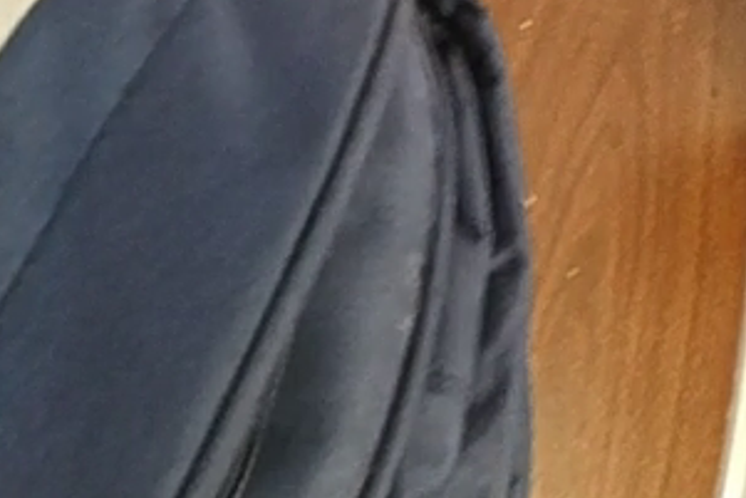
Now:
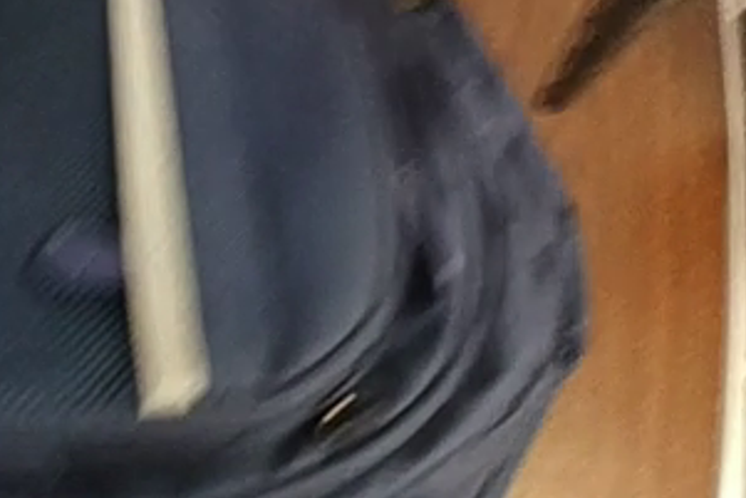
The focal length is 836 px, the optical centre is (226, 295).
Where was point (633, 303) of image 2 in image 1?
[658, 291]
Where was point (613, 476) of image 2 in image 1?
[622, 477]
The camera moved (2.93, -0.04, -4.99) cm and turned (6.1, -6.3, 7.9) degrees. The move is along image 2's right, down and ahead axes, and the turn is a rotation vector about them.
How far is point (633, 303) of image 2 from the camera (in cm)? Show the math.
Match in image 1: (658, 291)
Lens distortion: too large to triangulate
Estimated depth ≈ 33.4 cm
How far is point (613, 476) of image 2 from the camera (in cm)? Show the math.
Match in image 1: (622, 477)
Lens distortion: too large to triangulate
Estimated depth ≈ 29.7 cm
